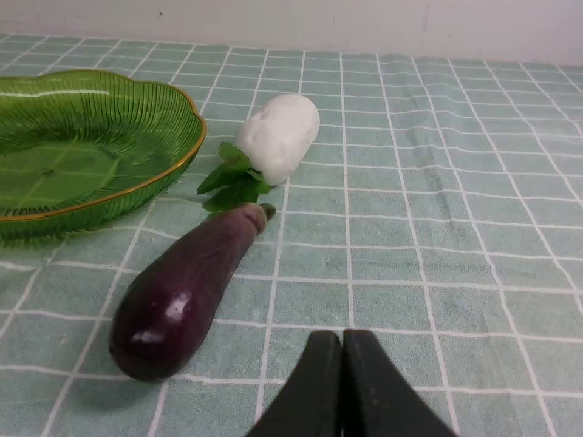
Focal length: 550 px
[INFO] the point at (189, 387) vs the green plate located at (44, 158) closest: the point at (189, 387)
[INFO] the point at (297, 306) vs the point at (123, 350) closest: the point at (123, 350)
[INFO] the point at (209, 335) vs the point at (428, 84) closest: the point at (209, 335)
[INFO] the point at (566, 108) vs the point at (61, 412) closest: the point at (61, 412)
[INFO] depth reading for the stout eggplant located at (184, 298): 0.28 m
